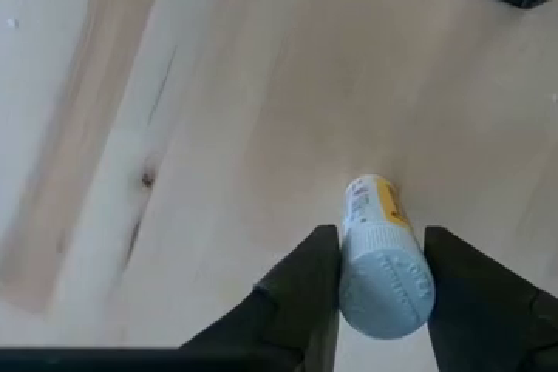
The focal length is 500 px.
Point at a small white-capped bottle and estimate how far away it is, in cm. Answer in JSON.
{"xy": [382, 272], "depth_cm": 8.8}
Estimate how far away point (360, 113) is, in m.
0.157
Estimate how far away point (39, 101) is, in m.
0.165
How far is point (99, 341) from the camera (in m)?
0.178
